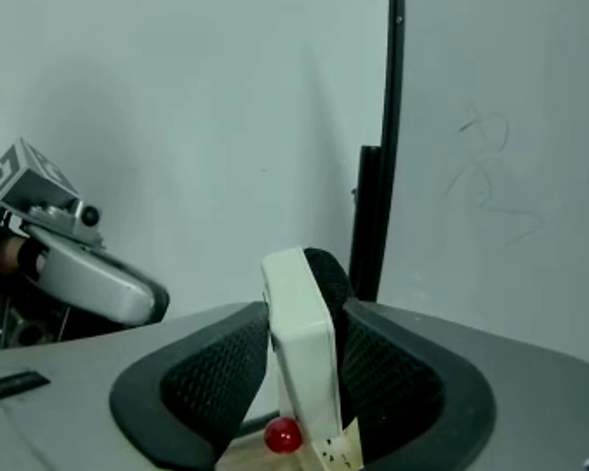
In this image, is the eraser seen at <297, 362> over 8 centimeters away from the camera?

Yep.

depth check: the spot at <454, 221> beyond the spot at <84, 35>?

Nope.

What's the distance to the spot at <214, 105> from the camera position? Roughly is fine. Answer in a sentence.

The camera is 55 centimeters from the spot at <214, 105>.

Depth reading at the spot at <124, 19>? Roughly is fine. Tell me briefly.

Looks like 40 centimeters.

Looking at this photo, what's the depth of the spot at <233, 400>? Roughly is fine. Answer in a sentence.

The spot at <233, 400> sits about 9 centimeters away.

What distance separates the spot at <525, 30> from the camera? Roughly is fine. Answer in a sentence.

It's about 8 centimeters away.

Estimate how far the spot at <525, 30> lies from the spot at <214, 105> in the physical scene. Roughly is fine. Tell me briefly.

~60 centimeters

